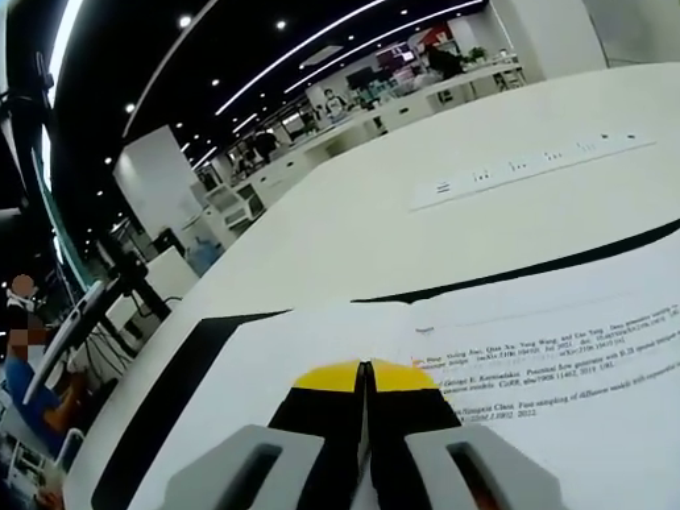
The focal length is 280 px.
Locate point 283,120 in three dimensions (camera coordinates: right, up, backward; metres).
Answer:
(-1.229, 2.829, -5.345)

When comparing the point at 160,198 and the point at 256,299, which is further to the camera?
the point at 160,198

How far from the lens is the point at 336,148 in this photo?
2881 millimetres

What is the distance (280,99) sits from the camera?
17.555ft

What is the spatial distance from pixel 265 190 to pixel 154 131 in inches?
123.94

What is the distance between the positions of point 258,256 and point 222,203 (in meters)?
2.972

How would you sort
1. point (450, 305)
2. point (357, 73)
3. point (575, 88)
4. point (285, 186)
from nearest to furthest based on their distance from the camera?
point (450, 305), point (575, 88), point (285, 186), point (357, 73)

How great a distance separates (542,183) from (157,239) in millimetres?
4842

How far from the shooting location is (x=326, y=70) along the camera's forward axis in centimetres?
522.9

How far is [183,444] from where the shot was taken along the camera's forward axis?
0.466ft

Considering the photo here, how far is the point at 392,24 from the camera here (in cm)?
446.4

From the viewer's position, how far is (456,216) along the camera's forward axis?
212 millimetres

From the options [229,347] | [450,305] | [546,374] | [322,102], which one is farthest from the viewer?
[322,102]

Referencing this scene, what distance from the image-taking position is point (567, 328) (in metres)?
0.080

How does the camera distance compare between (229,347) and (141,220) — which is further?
(141,220)

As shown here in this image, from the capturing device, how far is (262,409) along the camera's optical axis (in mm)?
140

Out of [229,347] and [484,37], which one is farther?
[484,37]

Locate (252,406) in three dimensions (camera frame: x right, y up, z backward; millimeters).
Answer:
(-55, -92, -146)

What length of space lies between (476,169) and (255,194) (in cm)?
300.7

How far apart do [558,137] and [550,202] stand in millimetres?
146

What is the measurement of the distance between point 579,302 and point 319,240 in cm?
27.6

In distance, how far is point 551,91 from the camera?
390 mm

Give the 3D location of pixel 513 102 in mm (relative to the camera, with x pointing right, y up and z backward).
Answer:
(363, 324, -441)
